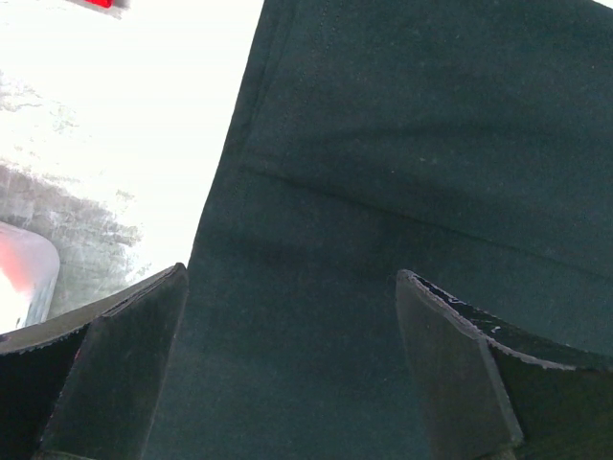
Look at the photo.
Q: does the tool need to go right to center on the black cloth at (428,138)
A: Yes.
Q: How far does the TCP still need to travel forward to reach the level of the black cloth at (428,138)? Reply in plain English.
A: It's 100 millimeters.
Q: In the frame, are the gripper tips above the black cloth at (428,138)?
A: No.
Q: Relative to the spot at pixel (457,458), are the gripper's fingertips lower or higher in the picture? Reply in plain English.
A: The gripper's fingertips are higher in the picture.
